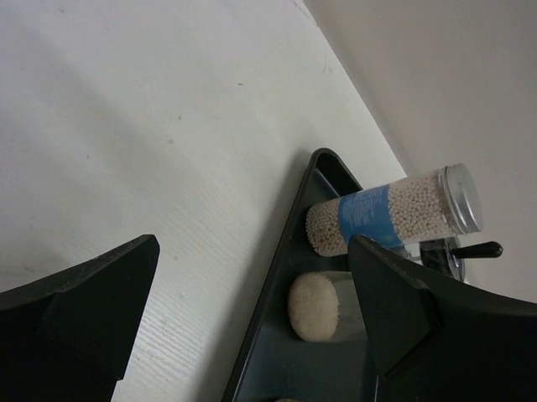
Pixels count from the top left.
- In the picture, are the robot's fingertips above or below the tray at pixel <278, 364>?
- above
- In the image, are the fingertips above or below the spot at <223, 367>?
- above
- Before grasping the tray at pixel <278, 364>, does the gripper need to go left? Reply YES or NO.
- NO
